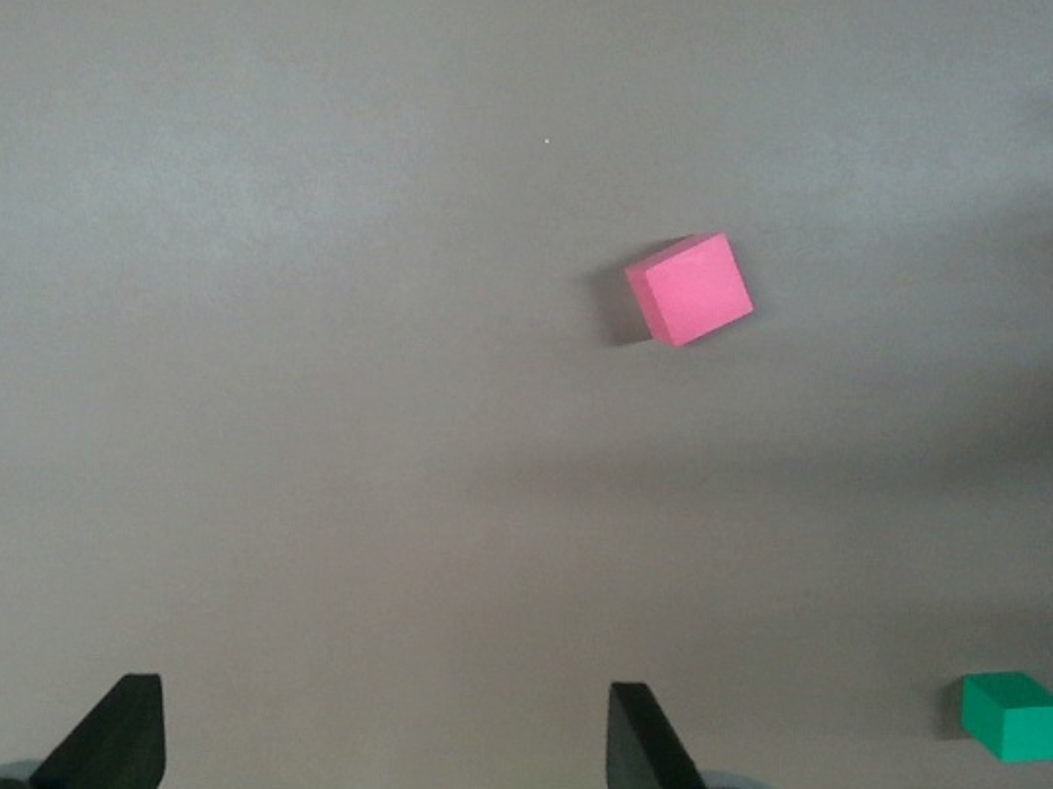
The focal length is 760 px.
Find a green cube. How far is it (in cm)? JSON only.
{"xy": [1007, 707], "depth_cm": 60.8}
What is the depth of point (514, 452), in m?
0.615
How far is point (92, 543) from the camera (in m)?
0.644
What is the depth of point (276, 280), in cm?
58.8
